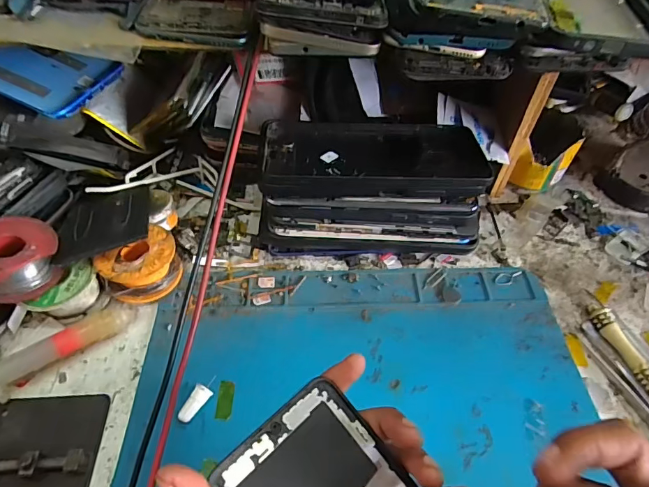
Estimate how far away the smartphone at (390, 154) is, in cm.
32.6
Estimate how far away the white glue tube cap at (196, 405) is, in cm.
26.7
